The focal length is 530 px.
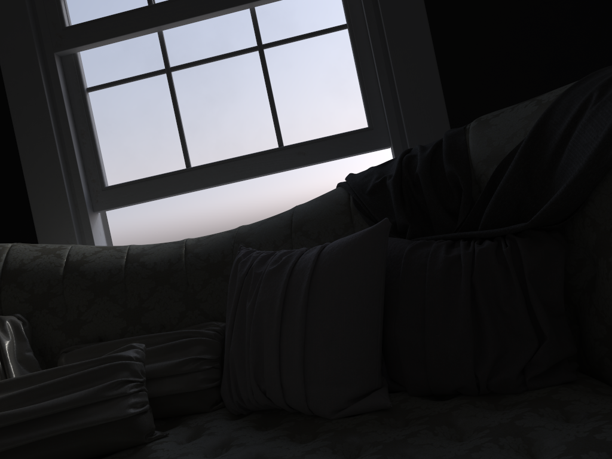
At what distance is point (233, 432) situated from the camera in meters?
1.27

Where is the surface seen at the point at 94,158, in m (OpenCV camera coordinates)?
(-0.96, -0.37, 2.39)

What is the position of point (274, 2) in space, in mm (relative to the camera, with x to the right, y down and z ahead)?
(-136, -1030, 2294)

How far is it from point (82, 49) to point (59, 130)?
0.38 m

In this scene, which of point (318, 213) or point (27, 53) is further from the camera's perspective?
point (27, 53)

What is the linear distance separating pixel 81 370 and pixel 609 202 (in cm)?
133

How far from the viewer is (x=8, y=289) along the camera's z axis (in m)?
1.76

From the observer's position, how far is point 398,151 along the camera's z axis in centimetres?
221

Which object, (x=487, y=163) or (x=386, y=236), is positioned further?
(x=487, y=163)

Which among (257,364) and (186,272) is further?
(186,272)

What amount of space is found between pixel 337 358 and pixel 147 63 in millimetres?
1754

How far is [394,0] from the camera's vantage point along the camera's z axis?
7.11 ft

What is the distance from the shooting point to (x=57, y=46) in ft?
7.67

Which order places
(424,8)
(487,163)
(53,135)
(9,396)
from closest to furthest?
(9,396), (487,163), (424,8), (53,135)

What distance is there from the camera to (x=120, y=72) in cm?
240

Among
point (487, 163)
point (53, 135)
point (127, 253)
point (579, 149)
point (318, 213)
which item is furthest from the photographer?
point (53, 135)

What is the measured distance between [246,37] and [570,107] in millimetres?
1516

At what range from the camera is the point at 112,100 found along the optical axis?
7.89ft

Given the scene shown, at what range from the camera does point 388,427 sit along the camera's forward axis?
113cm

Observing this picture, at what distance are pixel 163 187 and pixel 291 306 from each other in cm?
127

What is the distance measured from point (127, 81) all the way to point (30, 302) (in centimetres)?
113

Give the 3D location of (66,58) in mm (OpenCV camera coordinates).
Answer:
(-1083, -820, 2391)

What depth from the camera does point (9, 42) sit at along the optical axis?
2.33 meters
